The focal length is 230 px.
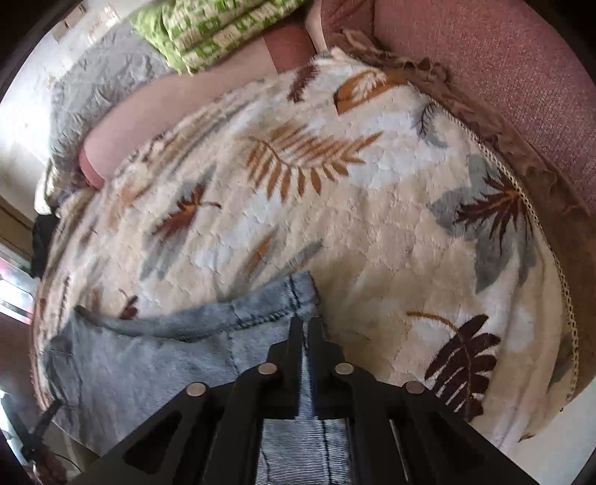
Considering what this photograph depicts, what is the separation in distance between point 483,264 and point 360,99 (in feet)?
0.876

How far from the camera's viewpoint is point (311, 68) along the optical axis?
35.8 centimetres

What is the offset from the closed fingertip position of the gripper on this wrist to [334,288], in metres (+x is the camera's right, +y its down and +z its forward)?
(0.023, -0.018, 0.039)

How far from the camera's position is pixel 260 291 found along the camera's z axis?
161 mm

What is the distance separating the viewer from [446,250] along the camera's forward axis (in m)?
0.151

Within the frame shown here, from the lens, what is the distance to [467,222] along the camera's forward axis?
15.3 cm

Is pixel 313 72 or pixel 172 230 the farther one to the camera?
pixel 313 72

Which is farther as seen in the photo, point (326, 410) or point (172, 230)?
point (172, 230)

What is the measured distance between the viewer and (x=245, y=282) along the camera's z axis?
0.630 ft

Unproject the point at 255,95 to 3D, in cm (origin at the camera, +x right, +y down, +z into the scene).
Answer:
(-8.9, -32.6, 35.0)

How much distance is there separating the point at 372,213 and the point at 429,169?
81 millimetres

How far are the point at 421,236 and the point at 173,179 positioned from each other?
1.144 feet

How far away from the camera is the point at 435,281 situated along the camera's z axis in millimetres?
145

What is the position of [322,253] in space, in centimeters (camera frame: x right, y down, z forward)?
(1.7, -0.8, 18.3)

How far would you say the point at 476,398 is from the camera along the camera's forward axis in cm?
10.0

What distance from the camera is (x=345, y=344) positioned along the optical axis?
5.83 inches

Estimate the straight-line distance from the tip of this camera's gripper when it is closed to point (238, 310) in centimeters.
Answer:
5.8

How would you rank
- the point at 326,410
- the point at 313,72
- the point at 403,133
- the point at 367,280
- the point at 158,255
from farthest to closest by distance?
the point at 313,72 > the point at 158,255 > the point at 403,133 > the point at 367,280 > the point at 326,410

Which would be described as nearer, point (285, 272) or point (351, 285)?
point (351, 285)

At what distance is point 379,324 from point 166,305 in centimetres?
20.9

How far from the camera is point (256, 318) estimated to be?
158 mm

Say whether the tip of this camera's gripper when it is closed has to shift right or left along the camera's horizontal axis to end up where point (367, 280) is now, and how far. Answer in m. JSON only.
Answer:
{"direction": "right", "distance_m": 0.047}

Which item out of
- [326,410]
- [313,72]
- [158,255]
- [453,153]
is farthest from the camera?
[313,72]

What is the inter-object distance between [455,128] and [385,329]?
0.831 feet

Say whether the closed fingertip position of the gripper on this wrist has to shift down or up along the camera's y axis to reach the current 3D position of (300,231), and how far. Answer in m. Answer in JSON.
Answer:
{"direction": "up", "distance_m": 0.065}

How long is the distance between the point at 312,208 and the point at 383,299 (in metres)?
0.103

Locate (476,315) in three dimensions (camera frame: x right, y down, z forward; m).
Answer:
(0.123, 0.036, 0.124)
